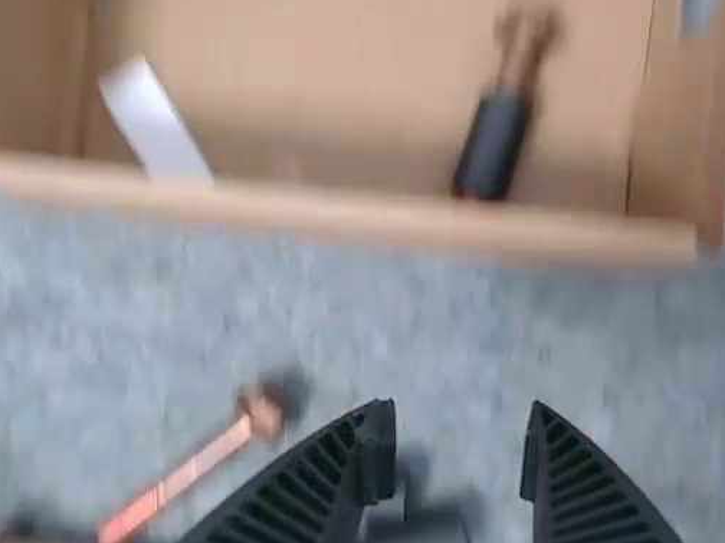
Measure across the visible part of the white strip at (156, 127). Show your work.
Actual size ~ 1.9 cm
Edge pixels: (128, 144), (179, 114)
Size in the image = sqrt((179 - 128)**2 + (144 - 114)**2) = 59 px
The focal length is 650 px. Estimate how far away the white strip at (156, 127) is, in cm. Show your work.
Depth = focal length * actual size / size in the image = 650 * 1.9 / 59 = 20.9 cm
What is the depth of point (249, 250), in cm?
21.4
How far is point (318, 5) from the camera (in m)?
0.216
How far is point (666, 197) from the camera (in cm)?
18.0
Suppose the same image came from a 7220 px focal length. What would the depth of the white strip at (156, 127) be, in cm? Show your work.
Depth = focal length * actual size / size in the image = 7220 * 1.9 / 59 = 232.5 cm
